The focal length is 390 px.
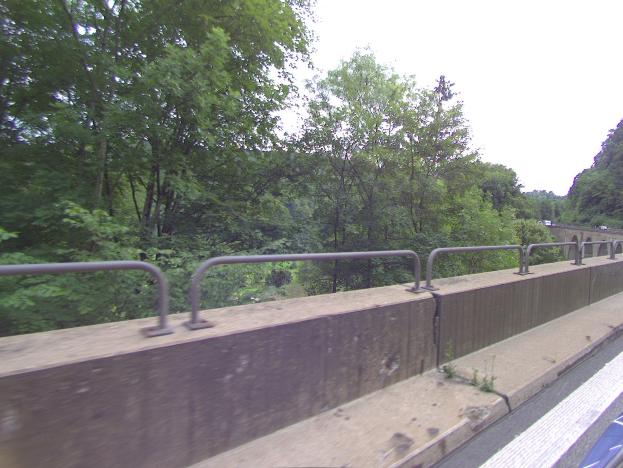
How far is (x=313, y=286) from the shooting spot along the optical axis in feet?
70.4

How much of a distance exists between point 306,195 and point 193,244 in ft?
31.8

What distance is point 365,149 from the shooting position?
1462 cm

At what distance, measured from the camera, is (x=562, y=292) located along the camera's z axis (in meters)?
5.92

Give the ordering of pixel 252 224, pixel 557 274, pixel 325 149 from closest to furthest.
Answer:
1. pixel 557 274
2. pixel 252 224
3. pixel 325 149

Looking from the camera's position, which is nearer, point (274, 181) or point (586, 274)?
point (586, 274)

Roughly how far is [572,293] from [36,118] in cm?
1164

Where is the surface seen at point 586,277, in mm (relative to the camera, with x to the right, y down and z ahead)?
(4766, 716, 6647)

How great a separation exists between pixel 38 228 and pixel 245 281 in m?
5.83

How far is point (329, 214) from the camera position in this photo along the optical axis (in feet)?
66.7

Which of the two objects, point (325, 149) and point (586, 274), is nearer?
point (586, 274)

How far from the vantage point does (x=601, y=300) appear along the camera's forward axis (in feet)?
23.9

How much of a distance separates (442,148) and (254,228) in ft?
27.2

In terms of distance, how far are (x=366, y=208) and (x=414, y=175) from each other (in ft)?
9.52

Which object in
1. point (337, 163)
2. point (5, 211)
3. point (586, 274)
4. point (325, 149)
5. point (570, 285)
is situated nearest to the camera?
point (570, 285)

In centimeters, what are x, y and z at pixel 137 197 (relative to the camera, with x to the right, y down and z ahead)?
(-1500, -297, 3339)

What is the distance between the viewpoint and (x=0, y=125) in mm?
12700

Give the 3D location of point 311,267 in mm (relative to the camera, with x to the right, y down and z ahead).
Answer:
(2, 1795, 21612)

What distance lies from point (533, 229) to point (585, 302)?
3120 inches

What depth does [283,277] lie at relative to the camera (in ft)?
47.6

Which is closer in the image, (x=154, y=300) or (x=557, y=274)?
(x=557, y=274)

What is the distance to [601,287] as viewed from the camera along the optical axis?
728cm

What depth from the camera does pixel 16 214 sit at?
9.14 metres
